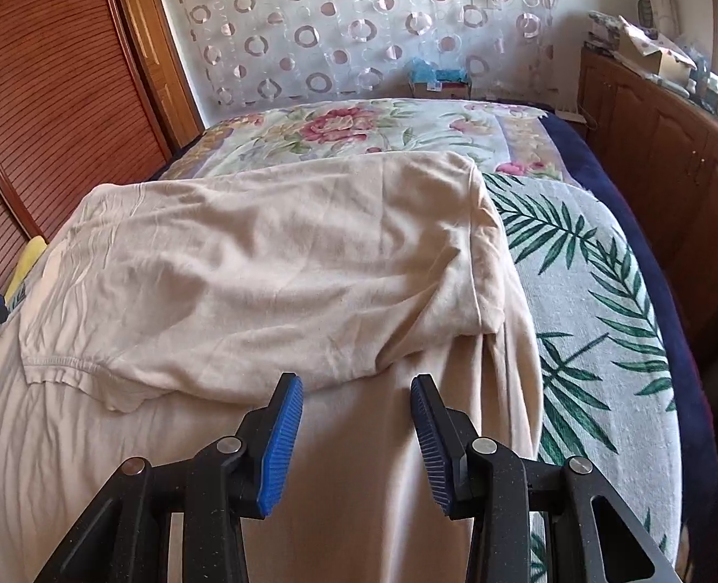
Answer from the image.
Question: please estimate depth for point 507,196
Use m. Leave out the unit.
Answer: 0.308

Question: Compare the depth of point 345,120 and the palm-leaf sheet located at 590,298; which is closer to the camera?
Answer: palm-leaf sheet located at 590,298

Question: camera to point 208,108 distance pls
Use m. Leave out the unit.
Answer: 1.920

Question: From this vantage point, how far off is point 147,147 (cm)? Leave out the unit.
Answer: 101.9

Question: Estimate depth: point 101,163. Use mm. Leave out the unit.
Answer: 822

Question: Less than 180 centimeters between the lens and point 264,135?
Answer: yes

